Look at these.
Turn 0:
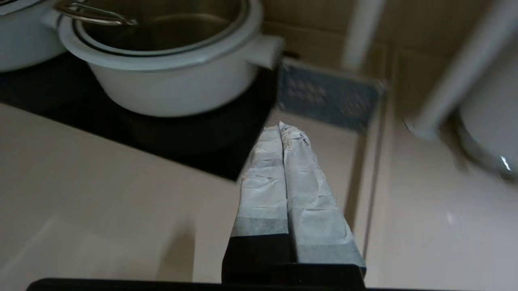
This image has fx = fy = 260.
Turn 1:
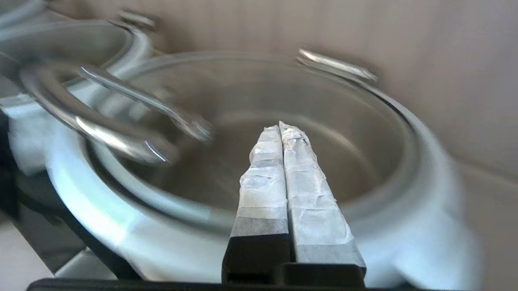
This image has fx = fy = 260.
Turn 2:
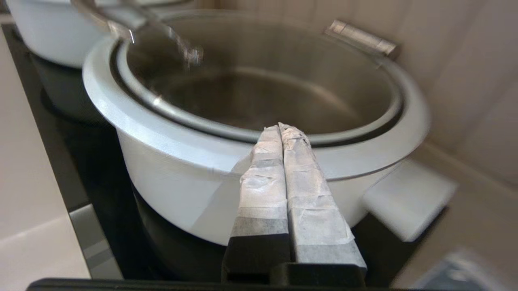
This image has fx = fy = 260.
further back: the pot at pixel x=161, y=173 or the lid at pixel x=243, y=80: The lid.
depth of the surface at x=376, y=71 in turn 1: 37.5 cm.
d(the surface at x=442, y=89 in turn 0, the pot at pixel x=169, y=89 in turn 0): 39.4 cm.
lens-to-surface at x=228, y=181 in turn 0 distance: 37.0 cm.
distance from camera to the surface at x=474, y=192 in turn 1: 35.1 cm.
